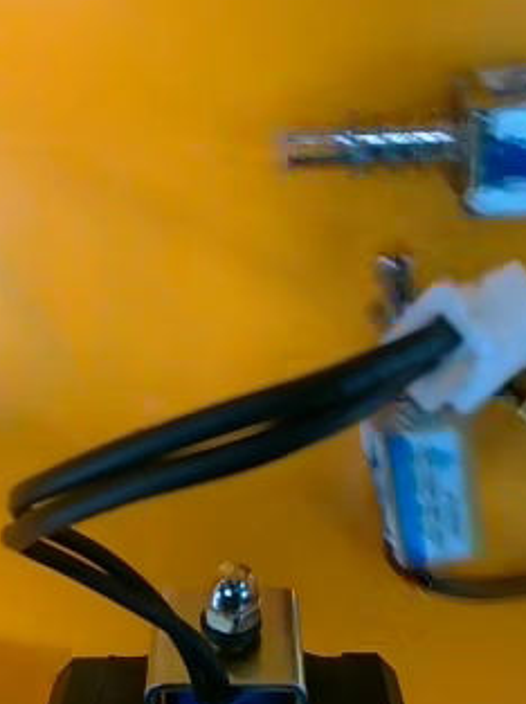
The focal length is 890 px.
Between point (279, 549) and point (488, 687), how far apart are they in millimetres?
58

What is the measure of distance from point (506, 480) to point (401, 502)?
0.092ft

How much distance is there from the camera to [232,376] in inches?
5.44

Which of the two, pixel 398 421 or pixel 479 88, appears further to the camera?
pixel 398 421

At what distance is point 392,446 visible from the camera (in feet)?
0.428

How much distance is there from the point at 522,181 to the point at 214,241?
0.139 feet

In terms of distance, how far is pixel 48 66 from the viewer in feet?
0.358

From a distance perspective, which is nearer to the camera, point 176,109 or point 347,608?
point 176,109

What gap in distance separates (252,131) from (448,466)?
0.057 meters

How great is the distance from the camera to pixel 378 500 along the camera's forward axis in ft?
0.507

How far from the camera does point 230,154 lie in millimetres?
117

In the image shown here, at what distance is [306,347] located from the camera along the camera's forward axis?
136mm

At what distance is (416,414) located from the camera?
0.128 metres

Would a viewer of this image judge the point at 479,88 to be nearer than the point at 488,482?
Yes

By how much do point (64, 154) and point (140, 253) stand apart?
1.8 centimetres

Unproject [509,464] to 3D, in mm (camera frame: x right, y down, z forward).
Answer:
(41, 19, 153)

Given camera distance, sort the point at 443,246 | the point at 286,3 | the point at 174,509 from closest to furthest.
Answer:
the point at 286,3 < the point at 443,246 < the point at 174,509

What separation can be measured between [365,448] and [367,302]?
2.4 centimetres

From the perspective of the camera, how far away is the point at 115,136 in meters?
0.115

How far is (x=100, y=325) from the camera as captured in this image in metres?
0.132

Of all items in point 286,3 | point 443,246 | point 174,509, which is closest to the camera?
point 286,3

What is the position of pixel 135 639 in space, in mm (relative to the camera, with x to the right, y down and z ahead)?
(-24, 54, 171)

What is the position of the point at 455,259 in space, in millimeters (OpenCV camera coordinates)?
(28, -13, 128)
